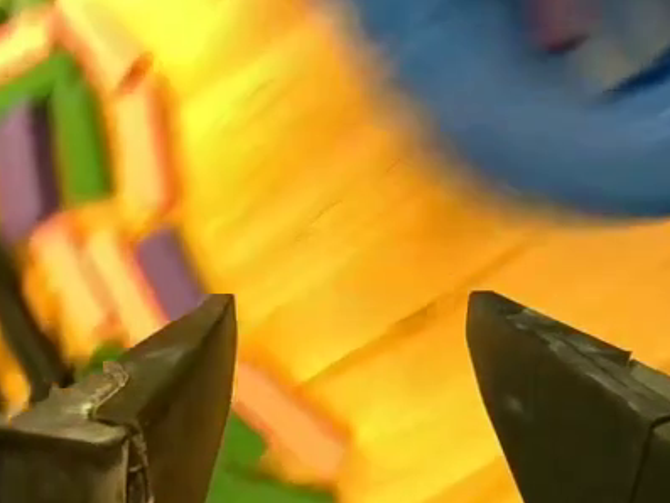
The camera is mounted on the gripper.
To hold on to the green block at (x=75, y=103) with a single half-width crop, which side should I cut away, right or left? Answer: right
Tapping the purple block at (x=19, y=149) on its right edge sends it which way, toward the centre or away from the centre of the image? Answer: away from the centre
